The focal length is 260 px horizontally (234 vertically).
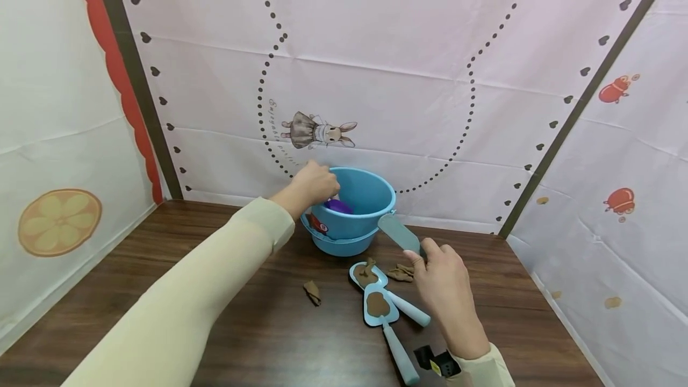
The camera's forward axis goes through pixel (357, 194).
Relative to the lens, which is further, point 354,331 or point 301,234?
point 301,234

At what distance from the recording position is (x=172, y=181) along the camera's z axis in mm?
689

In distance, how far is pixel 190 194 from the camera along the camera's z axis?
28.45 inches

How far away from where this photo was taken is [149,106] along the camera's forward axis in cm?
56.3

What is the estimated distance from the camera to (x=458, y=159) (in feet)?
2.203

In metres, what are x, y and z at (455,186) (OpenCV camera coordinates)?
(0.269, -0.023, 0.718)

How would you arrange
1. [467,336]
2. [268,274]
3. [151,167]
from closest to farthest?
[467,336] → [268,274] → [151,167]

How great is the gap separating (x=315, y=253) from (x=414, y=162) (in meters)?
0.353

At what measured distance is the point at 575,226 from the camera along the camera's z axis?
1.854 ft

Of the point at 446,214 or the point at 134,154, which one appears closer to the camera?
the point at 134,154

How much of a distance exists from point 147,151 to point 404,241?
0.619 metres

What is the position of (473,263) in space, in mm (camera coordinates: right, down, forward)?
(313, 209, 707)

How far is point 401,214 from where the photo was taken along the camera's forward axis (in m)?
0.763

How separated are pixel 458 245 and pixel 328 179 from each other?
0.493 metres

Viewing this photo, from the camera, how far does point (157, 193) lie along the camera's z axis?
677mm

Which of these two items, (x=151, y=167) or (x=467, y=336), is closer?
(x=467, y=336)

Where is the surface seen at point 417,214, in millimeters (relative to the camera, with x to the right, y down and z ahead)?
(176, 67, 773)

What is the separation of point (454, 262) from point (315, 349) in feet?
0.988

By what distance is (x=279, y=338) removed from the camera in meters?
0.472

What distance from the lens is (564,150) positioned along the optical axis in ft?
1.990

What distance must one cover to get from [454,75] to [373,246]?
476mm

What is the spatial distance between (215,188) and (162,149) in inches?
6.16

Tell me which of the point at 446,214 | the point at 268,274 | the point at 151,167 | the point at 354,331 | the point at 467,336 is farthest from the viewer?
the point at 446,214
